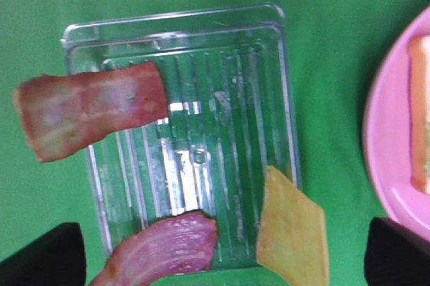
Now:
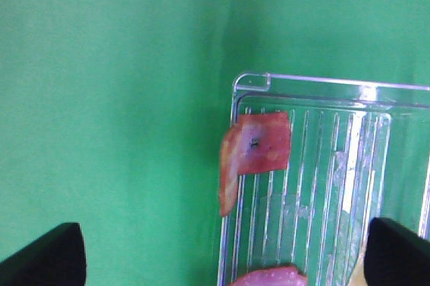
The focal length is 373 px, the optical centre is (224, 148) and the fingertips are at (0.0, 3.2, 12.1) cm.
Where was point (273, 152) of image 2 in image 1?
[149, 103]
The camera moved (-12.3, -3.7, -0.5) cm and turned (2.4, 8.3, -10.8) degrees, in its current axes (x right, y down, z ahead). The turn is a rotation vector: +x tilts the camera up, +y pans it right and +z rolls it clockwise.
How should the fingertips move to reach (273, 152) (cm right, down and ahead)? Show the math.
Same point in image 1: (149, 103)
Lens distortion: small
Without the rotation = (149, 103) rotated by (-2.4, -8.3, 10.8) degrees = (100, 98)
Shift in x = 100 − 273 = -173 px
Pixels from centre = 100 − 224 = -124 px
Depth = (focal length × move right − pixels from centre × move ahead) / shift = (373 × (-12.3) − (-124) × (-0.5)) / (-173) = (-4587.9 − 62) / (-173) = -4649.9 / (-173) = 26.9 cm
Right of the camera = (x − centre x) × depth / focal length = (273 − 224) × 26.9 / 373 = 3.5 cm
Down from the camera = (y − centre y) × depth / focal length = (152 − 148) × 26.9 / 373 = 0.3 cm
From the fingertips = (right, down, depth) − fingertips = (3.5, 0.3, 26.9) − (0.0, 3.2, 12.1) = (3.5, -2.9, 14.8) cm
Between the fingers? no
